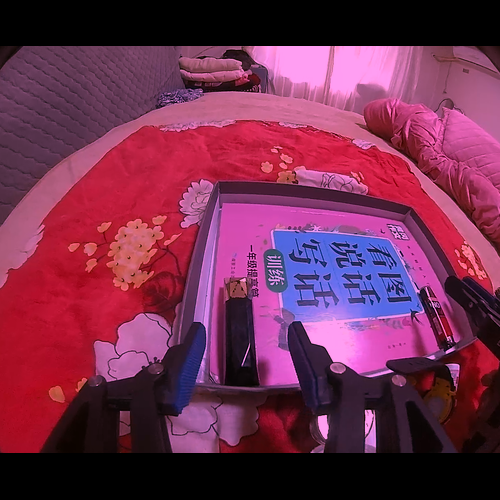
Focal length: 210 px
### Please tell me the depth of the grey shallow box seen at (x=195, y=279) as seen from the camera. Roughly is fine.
roughly 16 cm

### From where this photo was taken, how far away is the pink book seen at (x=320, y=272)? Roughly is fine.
roughly 20 cm

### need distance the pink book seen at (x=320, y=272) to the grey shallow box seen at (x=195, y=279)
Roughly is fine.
roughly 12 cm

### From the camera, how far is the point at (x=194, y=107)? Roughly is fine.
roughly 80 cm

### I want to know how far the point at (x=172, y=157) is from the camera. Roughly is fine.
roughly 36 cm

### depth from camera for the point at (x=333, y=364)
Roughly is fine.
roughly 7 cm

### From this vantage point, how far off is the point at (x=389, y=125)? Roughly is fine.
roughly 71 cm

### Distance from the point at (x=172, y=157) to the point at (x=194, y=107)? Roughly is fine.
roughly 65 cm

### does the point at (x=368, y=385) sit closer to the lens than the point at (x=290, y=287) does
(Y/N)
Y

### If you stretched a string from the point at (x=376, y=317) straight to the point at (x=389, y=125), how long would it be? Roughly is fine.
roughly 98 cm

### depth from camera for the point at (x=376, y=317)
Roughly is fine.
roughly 17 cm

